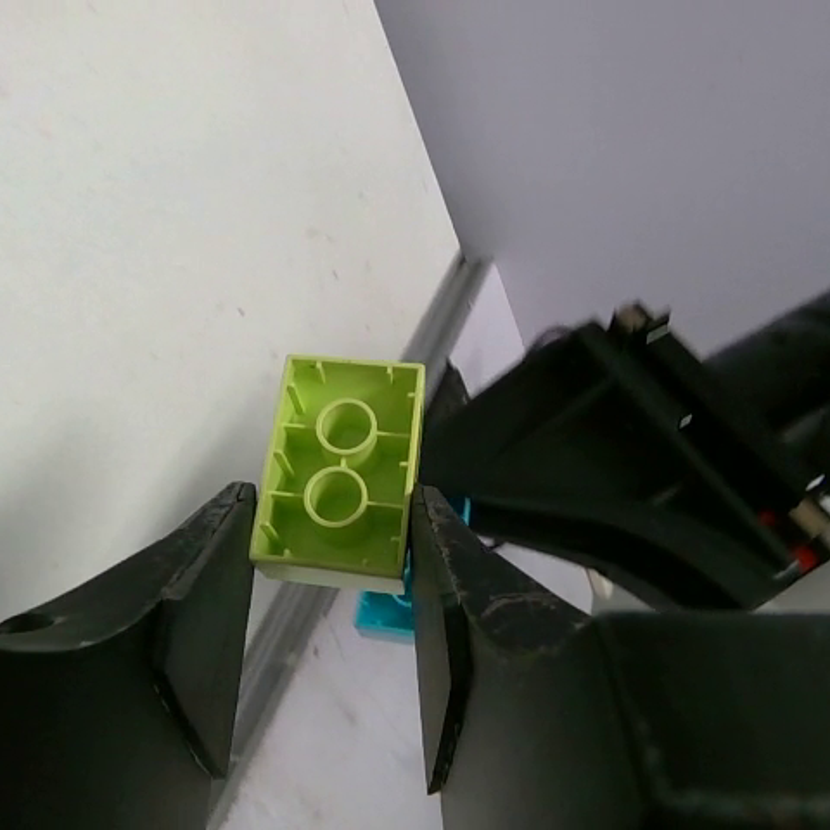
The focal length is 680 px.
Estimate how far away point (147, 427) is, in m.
0.344
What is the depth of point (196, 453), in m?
0.371
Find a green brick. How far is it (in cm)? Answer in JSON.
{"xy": [344, 441], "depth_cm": 15.1}
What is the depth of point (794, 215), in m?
0.629
